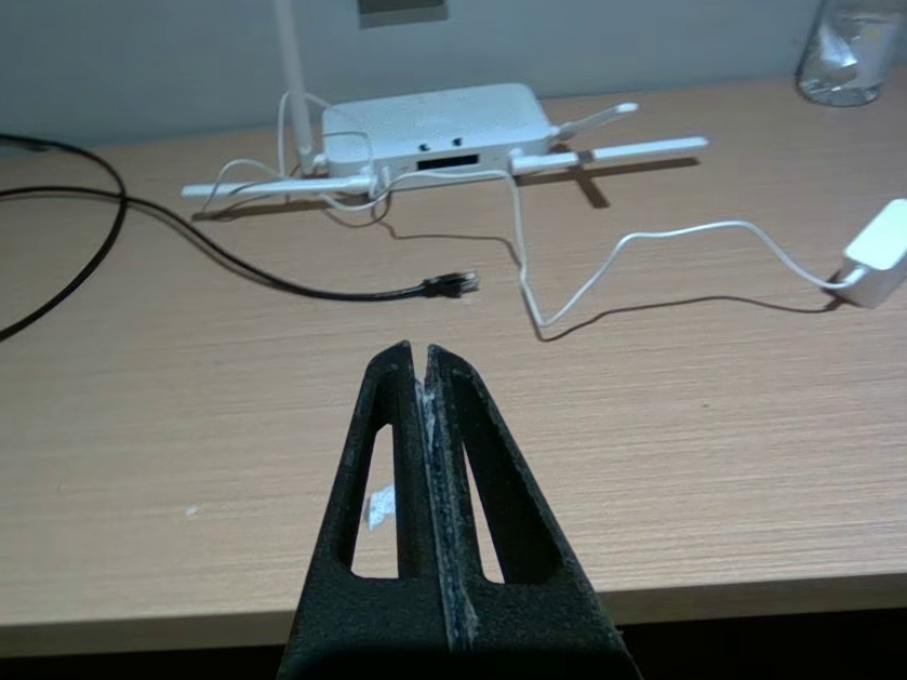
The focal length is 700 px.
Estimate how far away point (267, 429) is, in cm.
42.2
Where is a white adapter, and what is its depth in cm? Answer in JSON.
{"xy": [883, 250], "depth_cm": 43.5}
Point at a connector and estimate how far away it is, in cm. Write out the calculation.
Pixel: (451, 284)
Edge pixels: (422, 289), (478, 282)
Size in pixels = sqrt((478 - 422)^2 + (289 - 282)^2) = 56 px
Actual size ≈ 4.0 cm
Distance from the camera = focal length * actual size / size in pixels = 700 * 4.0 / 56 = 50.0 cm
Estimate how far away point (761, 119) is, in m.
0.638
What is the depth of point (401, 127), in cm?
62.3
